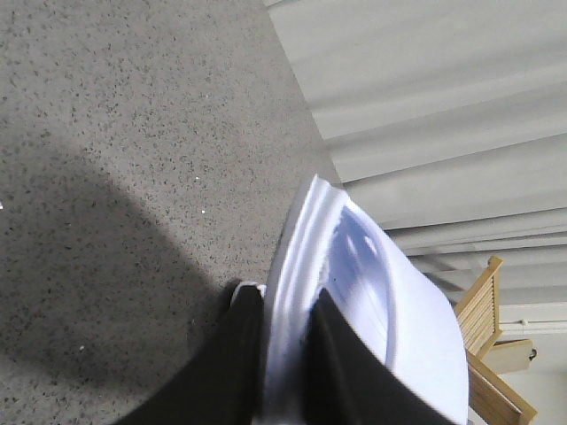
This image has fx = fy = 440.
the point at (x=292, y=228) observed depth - 10.9 cm.
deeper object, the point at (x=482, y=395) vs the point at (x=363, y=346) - The point at (x=482, y=395).
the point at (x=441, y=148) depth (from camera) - 74.8 cm.
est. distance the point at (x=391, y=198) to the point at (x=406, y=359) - 78.3 cm.
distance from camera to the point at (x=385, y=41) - 62.0 cm.
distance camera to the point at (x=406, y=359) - 13.0 cm.
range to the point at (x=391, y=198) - 89.0 cm.
